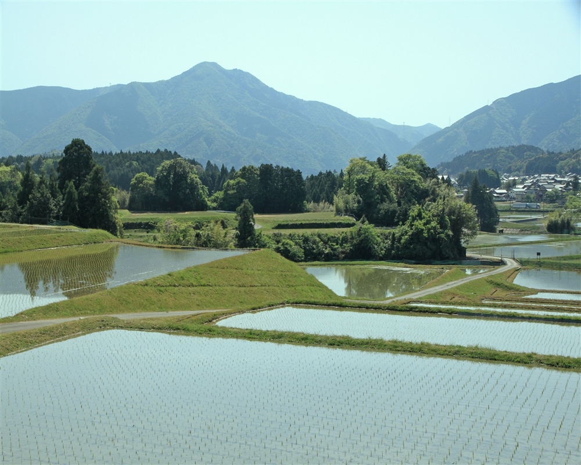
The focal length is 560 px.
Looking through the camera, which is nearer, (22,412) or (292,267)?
(22,412)

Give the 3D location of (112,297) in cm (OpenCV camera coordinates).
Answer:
(-951, 349, 2997)

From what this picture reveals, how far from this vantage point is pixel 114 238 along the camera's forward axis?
5547 cm

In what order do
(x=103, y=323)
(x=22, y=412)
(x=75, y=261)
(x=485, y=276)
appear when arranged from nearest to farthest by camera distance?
(x=22, y=412) < (x=103, y=323) < (x=75, y=261) < (x=485, y=276)

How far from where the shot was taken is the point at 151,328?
83.4 feet

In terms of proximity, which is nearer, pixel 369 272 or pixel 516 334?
pixel 516 334

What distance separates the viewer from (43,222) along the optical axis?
196ft

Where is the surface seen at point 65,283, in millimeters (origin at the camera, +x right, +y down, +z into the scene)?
(-12925, 2926, 32312)

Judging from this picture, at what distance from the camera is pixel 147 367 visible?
19250 mm

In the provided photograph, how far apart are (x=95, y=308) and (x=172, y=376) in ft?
39.3

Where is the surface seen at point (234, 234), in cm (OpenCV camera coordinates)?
(-667, 24, 6675)

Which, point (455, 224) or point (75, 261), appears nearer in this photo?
point (75, 261)

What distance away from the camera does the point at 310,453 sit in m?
12.9

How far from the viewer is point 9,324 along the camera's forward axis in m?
23.8

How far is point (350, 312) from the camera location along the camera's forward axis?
3334cm

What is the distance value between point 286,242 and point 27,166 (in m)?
31.5

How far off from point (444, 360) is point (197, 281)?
19.0m

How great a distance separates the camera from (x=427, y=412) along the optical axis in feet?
50.7

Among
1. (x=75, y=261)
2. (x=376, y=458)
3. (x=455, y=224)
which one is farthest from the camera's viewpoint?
(x=455, y=224)

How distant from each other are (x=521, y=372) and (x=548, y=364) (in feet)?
5.58

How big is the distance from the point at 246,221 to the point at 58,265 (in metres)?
32.3

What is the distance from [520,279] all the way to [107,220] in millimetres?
43401

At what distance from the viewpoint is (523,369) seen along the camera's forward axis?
20016mm
